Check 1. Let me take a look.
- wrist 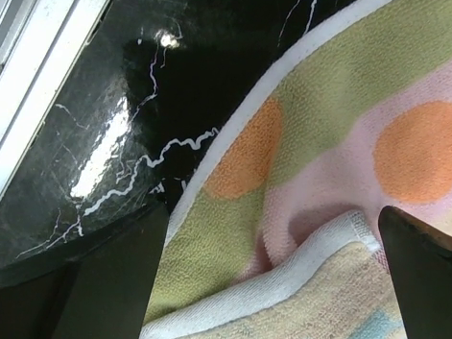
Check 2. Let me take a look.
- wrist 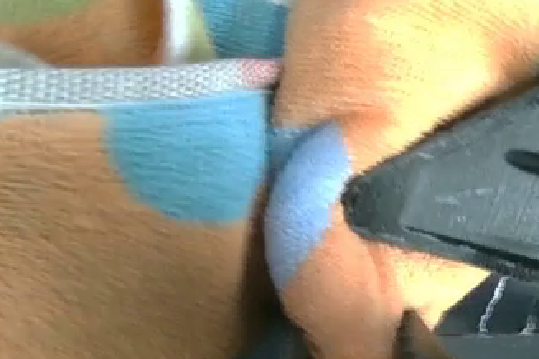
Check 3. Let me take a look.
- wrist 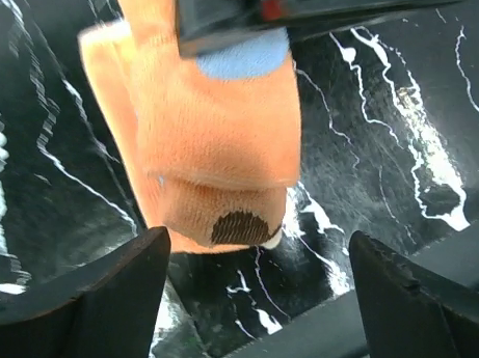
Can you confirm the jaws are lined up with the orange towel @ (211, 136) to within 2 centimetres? No
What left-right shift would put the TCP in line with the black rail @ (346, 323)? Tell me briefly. Best guess: 4.2 centimetres to the right.
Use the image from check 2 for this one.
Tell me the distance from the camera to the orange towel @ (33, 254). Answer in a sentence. It's roughly 10.2 centimetres from the lens.
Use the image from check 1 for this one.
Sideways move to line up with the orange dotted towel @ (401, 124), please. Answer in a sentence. I'd say 5.0 centimetres to the right.
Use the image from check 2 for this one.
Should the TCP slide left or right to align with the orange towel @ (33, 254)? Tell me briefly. Left, no doubt.
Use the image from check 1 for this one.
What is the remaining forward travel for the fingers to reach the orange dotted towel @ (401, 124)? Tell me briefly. Looks like 2.5 centimetres.
